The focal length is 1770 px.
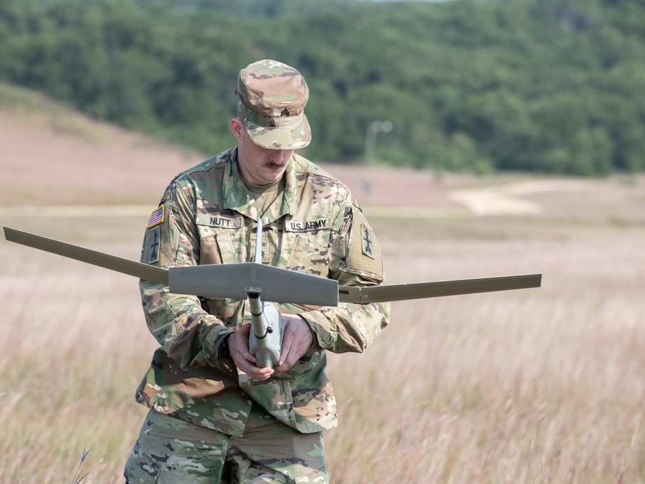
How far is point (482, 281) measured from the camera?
4.50m

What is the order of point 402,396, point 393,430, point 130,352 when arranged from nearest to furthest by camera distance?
1. point 393,430
2. point 402,396
3. point 130,352

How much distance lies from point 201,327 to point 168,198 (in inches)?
21.5

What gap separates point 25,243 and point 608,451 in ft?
15.8

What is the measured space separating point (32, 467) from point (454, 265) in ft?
79.5

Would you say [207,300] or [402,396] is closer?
[207,300]

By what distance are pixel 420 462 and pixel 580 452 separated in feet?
4.92

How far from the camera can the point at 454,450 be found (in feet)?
29.0

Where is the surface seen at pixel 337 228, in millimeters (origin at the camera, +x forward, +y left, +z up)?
(5875, -50, 45)

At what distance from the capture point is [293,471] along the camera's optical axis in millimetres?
5624

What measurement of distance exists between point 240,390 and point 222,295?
127 centimetres

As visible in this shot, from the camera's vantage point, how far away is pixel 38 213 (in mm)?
66805

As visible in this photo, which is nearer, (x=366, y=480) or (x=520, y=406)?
(x=366, y=480)

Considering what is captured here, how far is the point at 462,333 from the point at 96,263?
1099cm

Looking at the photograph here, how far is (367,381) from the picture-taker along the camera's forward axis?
11.9m

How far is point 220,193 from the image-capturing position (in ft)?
18.9

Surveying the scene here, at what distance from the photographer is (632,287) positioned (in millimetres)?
24690

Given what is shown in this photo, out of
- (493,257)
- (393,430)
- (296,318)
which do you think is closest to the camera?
(296,318)

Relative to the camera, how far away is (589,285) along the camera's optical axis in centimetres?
2528

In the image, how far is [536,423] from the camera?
9.51 meters

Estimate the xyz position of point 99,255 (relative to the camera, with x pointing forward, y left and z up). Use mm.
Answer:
(4781, 603, -37)

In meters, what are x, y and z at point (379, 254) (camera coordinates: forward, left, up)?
(5.89, -0.19, -0.04)

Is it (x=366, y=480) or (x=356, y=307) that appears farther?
(x=366, y=480)
